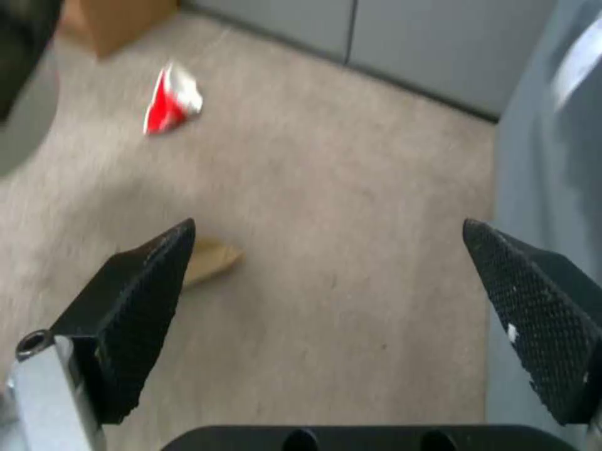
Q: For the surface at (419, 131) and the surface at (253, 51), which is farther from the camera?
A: The surface at (253, 51)
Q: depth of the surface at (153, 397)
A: 381 mm
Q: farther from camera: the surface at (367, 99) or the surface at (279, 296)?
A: The surface at (367, 99)
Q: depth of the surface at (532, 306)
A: 86 mm
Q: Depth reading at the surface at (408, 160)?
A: 667 mm
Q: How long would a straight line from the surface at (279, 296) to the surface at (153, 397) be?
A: 193 mm
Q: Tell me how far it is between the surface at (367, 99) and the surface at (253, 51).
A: 349 mm
